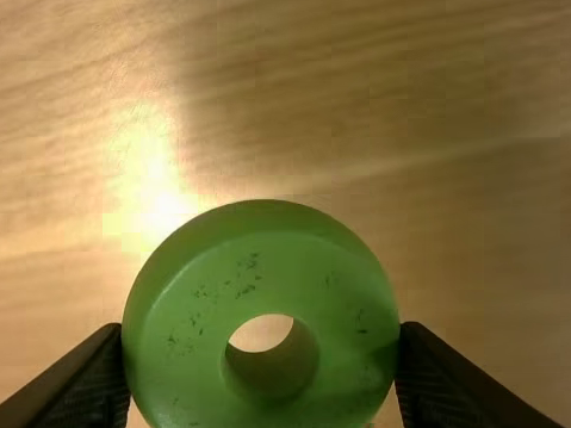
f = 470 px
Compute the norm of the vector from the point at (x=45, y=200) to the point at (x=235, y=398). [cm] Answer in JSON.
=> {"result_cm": 11.1}
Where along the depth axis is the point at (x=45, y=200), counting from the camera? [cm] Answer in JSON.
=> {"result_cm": 15.6}
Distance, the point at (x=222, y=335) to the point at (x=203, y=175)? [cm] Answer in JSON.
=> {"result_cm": 8.7}
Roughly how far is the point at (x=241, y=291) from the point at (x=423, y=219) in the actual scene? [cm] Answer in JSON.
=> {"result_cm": 10.8}
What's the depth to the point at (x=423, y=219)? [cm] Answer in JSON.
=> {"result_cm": 16.9}
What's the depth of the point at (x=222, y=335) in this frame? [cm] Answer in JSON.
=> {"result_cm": 7.8}
